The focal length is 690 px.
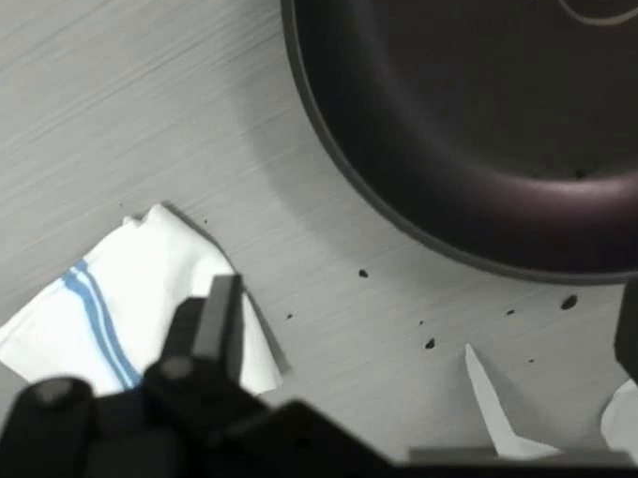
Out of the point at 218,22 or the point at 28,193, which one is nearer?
the point at 218,22

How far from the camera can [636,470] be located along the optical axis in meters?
0.100

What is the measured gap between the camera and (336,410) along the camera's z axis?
1.629 feet

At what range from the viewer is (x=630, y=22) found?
0.342 metres

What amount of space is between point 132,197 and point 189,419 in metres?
0.317

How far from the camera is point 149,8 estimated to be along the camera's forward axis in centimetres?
34.5

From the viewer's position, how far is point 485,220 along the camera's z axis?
0.368 metres

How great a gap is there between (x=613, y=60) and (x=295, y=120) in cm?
16.6

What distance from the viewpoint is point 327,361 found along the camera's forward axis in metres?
0.470

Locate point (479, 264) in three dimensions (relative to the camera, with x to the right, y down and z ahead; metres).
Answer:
(0.080, 0.013, 0.348)

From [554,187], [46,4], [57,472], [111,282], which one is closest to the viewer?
[57,472]

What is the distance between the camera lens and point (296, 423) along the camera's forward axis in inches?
3.72

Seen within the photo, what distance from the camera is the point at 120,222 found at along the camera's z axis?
16.21 inches

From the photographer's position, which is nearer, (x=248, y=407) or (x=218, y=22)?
(x=248, y=407)

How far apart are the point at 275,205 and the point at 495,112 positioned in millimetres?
135

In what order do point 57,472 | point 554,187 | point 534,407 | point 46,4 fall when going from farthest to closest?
point 534,407 → point 554,187 → point 46,4 → point 57,472

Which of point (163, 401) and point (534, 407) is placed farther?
point (534, 407)

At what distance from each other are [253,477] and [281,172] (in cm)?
31.1

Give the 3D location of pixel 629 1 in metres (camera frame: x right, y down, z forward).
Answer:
(0.150, -0.116, 0.336)

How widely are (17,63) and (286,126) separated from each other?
14.6cm

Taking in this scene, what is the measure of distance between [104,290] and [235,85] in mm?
163

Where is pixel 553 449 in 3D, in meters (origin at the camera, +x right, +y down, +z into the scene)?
(0.172, 0.155, 0.514)

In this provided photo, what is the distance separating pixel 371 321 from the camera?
452mm
